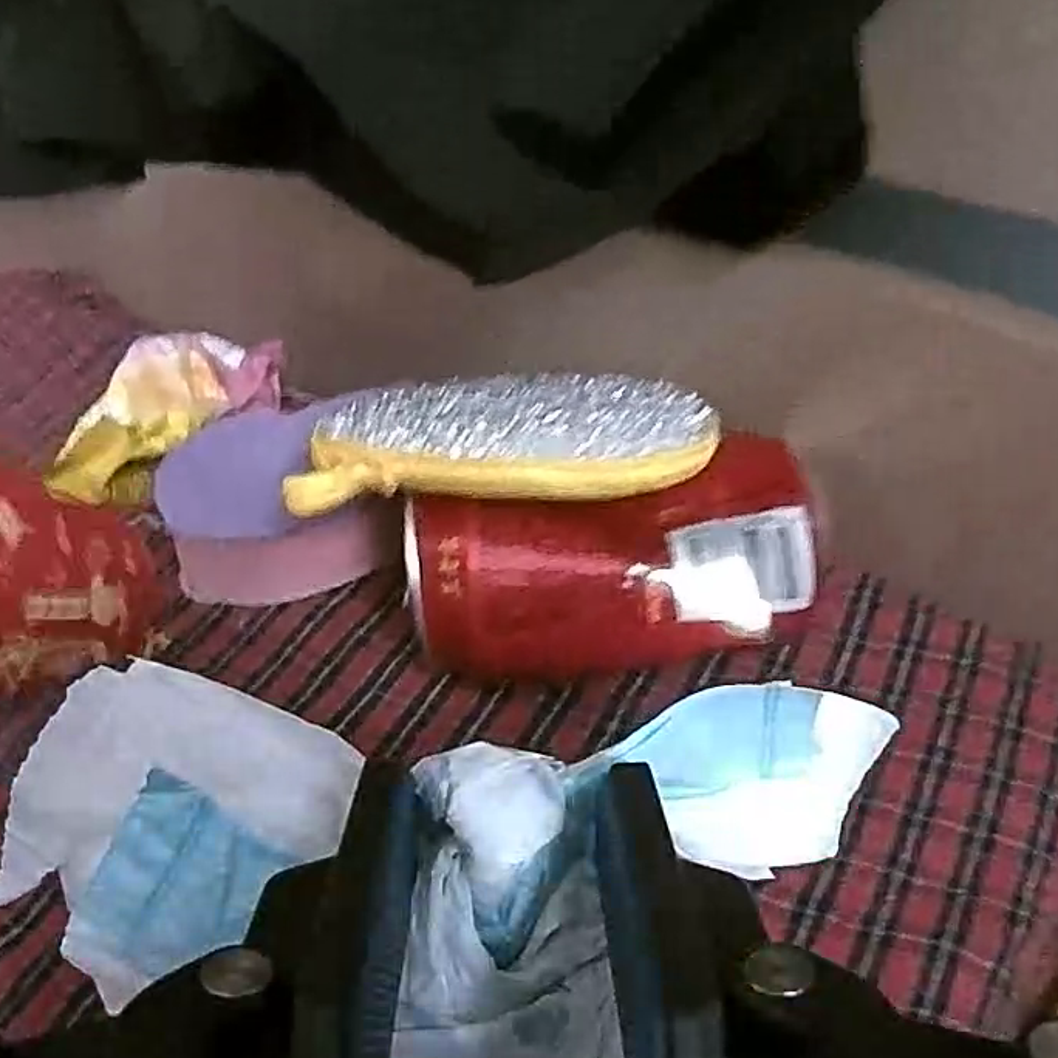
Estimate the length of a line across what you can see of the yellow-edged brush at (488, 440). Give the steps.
True span ≈ 10.6 cm
Opposite edges: (308, 449), (723, 430)
Span in the image = √((723 - 308)² + (449 - 430)²) = 415 px
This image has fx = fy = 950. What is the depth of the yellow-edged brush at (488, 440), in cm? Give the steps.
Depth = focal length × true span / span in the image = 950 × 10.6 / 415 = 24.3 cm
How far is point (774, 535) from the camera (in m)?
0.228
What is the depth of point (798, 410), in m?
0.260
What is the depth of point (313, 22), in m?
0.210
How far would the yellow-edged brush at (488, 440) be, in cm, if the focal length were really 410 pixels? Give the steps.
Depth = focal length × true span / span in the image = 410 × 10.6 / 415 = 10.5 cm
